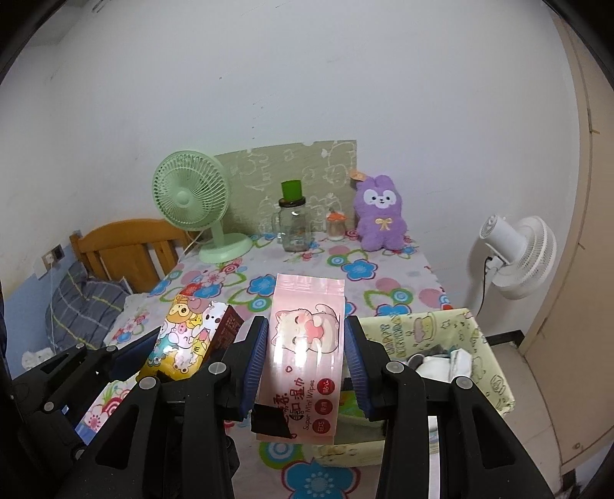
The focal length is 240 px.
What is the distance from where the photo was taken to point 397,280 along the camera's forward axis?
481mm

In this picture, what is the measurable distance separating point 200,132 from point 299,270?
1.774 ft

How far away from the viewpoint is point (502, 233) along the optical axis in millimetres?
501

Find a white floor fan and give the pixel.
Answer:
(517,253)

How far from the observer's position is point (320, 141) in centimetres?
61.4

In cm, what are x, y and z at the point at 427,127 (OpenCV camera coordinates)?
(36.0, -39.9, 54.6)

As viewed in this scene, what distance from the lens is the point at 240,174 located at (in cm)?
68.6

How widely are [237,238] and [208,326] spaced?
24.22 inches

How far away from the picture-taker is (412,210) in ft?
2.240

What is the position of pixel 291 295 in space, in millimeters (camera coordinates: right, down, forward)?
(-7, 17, 127)

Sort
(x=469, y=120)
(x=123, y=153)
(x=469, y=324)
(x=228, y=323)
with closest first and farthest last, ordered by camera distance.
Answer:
(x=228, y=323)
(x=469, y=324)
(x=469, y=120)
(x=123, y=153)

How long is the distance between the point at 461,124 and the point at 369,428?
31.25 inches

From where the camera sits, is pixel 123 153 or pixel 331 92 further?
pixel 123 153

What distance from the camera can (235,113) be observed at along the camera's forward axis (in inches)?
23.07

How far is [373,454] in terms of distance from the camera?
136 mm

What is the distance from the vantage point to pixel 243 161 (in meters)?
0.662

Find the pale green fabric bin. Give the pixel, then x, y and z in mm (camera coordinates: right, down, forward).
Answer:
(479, 345), at (199, 94, 203)

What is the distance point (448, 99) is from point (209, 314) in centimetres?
79.5

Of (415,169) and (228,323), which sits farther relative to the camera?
(415,169)
